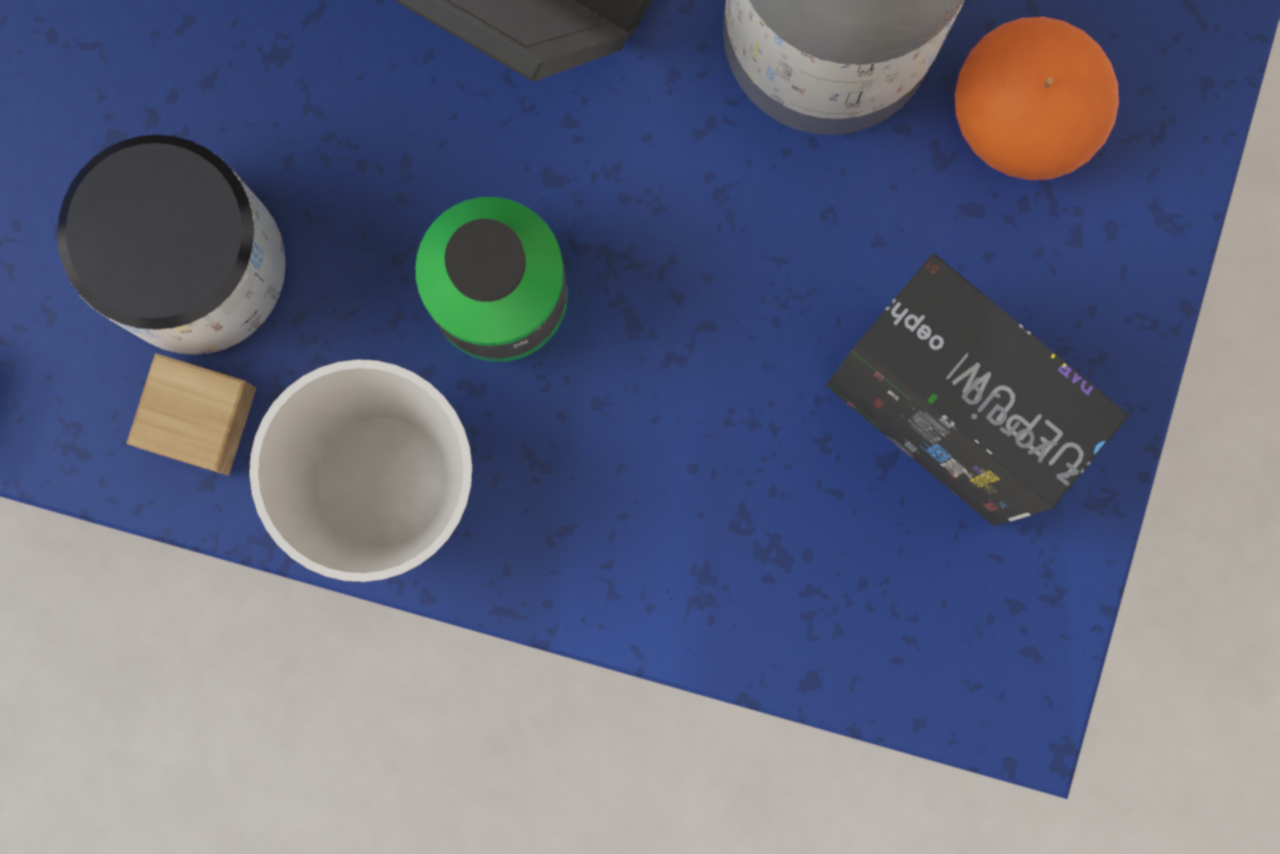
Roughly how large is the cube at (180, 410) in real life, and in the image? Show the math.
Real size: about 4.3 cm
Endpoints: (141, 398), (242, 430)
Apparent size = sqrt((242 - 141)^2 + (430 - 398)^2) = 106 px
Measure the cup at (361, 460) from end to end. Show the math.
Real size: about 8.3 cm
Endpoints: (361, 360), (361, 580)
Apparent size = 580 - 360 = 220 px
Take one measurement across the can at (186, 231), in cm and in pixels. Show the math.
Real size: about 7.2 cm
Endpoints: (103, 315), (239, 178)
Apparent size = sqrt((239 - 103)^2 + (315 - 178)^2) = 193 px
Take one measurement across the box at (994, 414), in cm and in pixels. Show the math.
Real size: about 8.9 cm
Endpoints: (878, 318), (1074, 481)
Apparent size = sqrt((1074 - 878)^2 + (481 - 318)^2) = 255 px
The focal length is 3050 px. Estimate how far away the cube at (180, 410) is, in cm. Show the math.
Depth = focal length * real size / apparent size = 3050 * 4.3 / 106 = 123.7 cm
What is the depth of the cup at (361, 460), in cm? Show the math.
Depth = focal length * real size / apparent size = 3050 * 8.3 / 220 = 115.1 cm
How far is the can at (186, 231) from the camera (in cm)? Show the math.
Depth = focal length * real size / apparent size = 3050 * 7.2 / 193 = 113.8 cm
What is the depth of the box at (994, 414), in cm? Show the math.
Depth = focal length * real size / apparent size = 3050 * 8.9 / 255 = 106.5 cm
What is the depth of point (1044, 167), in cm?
121.3
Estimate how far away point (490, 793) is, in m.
2.000
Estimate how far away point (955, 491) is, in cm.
123.7
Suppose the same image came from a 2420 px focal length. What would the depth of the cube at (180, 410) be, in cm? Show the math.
Depth = focal length * real size / apparent size = 2420 * 4.3 / 106 = 98.2 cm
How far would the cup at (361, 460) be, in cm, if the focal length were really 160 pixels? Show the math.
Depth = focal length * real size / apparent size = 160 * 8.3 / 220 = 6.0 cm
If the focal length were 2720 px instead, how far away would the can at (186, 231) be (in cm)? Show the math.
Depth = focal length * real size / apparent size = 2720 * 7.2 / 193 = 101.5 cm
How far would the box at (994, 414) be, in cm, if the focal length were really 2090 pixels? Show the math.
Depth = focal length * real size / apparent size = 2090 * 8.9 / 255 = 72.9 cm
